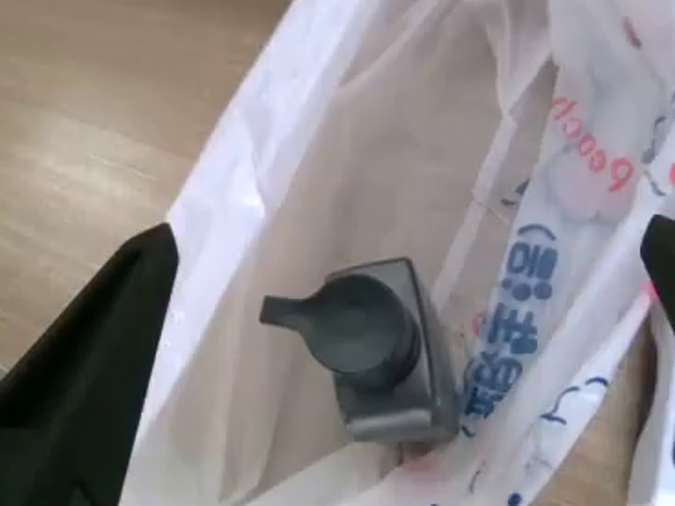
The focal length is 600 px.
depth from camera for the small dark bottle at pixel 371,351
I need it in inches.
6.9 in

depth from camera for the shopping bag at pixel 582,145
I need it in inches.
12.1 in

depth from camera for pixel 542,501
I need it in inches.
10.5 in

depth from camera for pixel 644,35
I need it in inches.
10.7 in

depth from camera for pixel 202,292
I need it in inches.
8.0 in

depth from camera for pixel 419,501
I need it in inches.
8.6 in

